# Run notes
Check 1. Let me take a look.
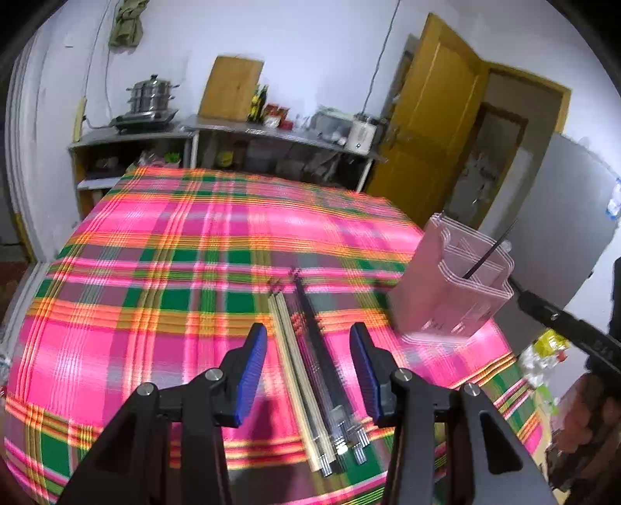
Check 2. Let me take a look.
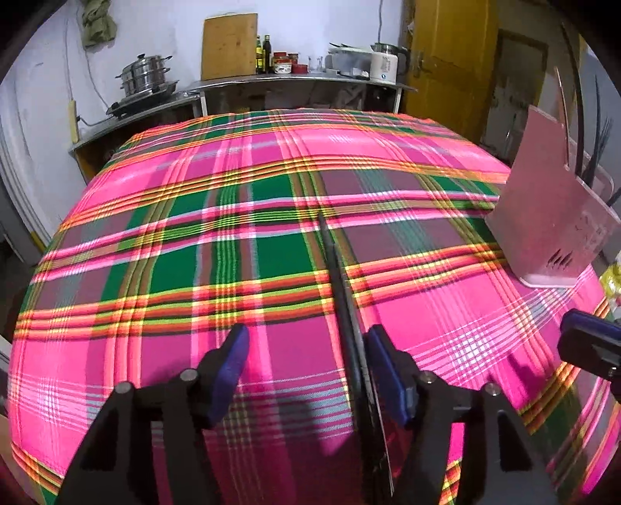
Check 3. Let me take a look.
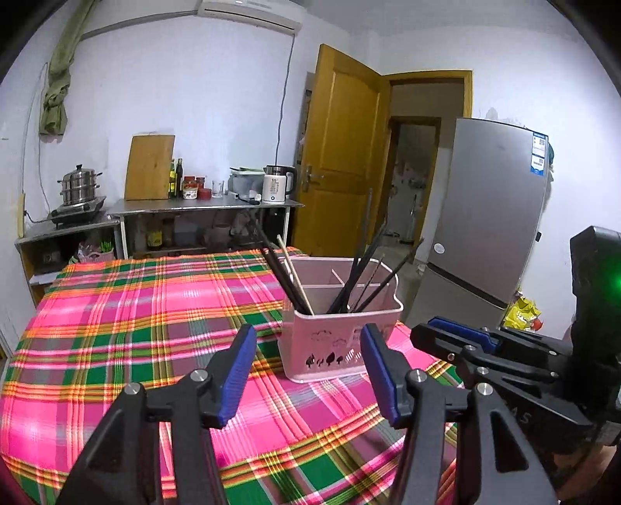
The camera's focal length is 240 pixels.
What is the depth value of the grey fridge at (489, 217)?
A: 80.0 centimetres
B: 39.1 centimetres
A
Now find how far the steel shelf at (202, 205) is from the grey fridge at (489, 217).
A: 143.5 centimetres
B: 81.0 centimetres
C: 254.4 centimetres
A
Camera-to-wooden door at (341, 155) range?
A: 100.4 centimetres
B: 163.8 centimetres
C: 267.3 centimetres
B
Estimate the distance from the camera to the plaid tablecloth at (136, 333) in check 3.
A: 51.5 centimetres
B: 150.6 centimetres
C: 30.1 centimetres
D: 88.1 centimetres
C
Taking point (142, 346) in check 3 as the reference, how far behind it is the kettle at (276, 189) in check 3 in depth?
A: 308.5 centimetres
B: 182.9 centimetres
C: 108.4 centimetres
C
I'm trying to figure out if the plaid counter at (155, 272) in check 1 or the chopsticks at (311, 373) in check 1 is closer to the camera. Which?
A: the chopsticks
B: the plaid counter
A
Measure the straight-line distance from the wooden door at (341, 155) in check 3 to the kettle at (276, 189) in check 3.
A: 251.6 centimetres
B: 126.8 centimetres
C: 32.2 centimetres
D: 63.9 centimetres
D
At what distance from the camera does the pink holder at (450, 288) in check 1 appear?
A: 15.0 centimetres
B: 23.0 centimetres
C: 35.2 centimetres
B
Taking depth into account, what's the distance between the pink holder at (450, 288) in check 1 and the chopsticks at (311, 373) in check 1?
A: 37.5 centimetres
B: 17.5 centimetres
B
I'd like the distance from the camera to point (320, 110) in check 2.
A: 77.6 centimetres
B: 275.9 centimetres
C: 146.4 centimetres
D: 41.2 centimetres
D
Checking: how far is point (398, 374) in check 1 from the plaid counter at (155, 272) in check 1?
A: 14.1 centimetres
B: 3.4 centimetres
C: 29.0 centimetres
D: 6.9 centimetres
C
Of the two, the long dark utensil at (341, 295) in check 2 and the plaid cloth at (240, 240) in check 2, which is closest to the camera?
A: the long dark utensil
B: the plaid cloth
A
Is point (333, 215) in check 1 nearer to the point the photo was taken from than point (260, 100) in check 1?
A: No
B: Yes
B
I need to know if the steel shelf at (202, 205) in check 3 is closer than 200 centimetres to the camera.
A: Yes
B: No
A
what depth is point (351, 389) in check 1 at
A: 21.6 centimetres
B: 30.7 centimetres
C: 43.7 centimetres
A
